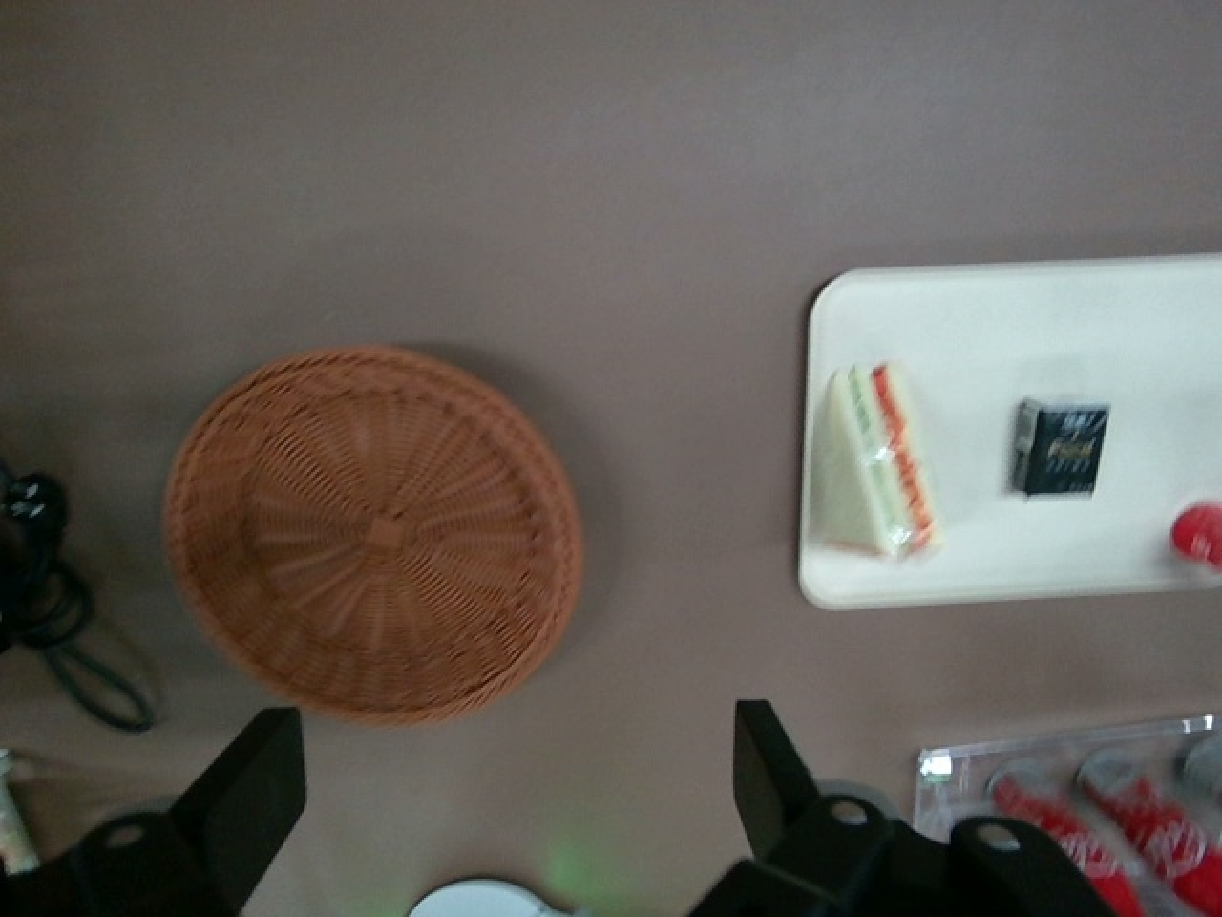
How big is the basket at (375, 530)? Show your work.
Physical size ≈ 28.9 cm
Edges: (230, 390), (521, 681)
Size in the image = √((521 - 230)² + (681 - 390)²) = 412 px
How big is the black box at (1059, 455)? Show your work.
Physical size ≈ 6.8 cm
Edges: (1056, 494), (1063, 406)
Size in the image = √((1063 - 1056)² + (494 - 406)²) = 88 px
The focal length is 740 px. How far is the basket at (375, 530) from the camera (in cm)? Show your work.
Distance from the camera = focal length · physical size / size in the image = 740 · 28.9 / 412 = 51.9 cm
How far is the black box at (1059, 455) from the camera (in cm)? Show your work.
Distance from the camera = focal length · physical size / size in the image = 740 · 6.8 / 88 = 57.2 cm
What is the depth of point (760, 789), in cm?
12.6
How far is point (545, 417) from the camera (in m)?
0.555
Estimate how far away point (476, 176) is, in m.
0.500
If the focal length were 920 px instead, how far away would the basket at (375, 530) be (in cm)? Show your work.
Distance from the camera = focal length · physical size / size in the image = 920 · 28.9 / 412 = 64.5 cm
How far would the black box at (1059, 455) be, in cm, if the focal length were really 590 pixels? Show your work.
Distance from the camera = focal length · physical size / size in the image = 590 · 6.8 / 88 = 45.6 cm
